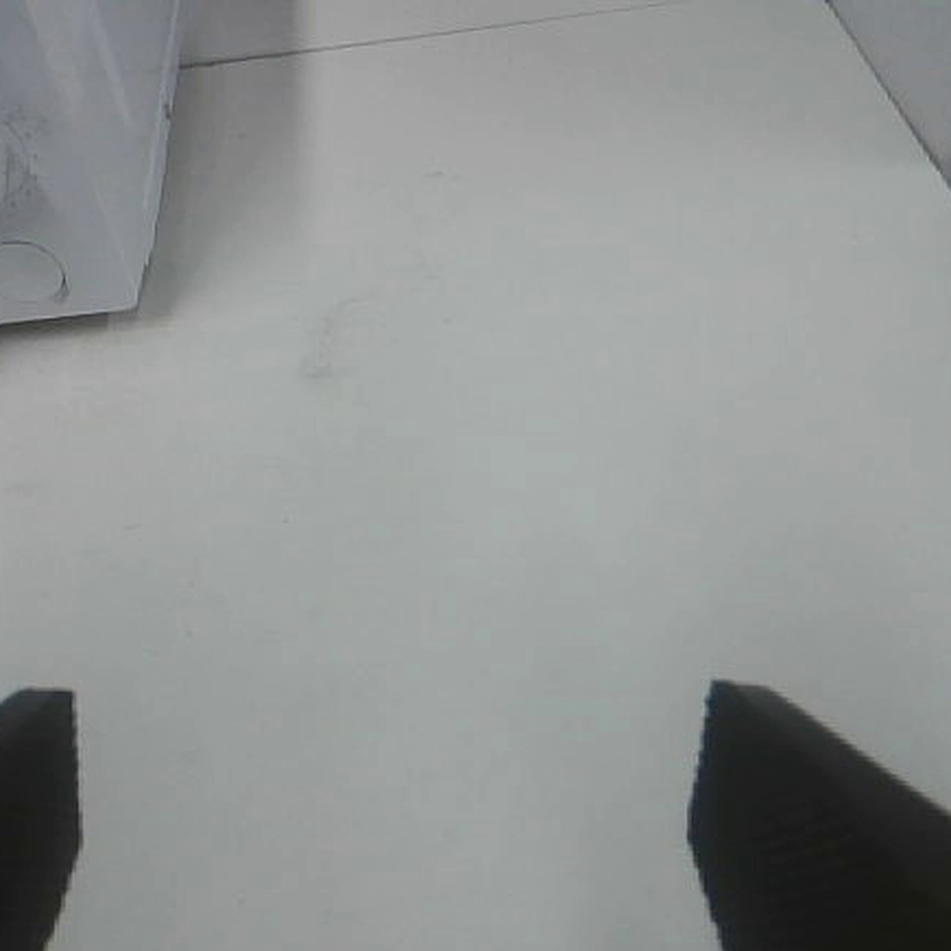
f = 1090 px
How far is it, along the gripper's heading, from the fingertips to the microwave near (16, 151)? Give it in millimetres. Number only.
367
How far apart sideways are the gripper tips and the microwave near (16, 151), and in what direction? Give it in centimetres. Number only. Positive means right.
-14.3
